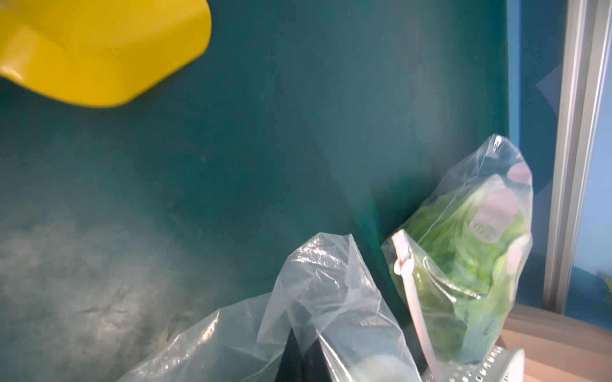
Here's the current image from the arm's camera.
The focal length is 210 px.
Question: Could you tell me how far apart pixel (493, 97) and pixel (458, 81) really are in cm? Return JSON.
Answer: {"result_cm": 10.3}

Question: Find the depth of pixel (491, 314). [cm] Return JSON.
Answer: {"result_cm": 19.4}

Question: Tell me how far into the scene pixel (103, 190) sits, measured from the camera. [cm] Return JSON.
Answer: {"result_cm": 11.0}

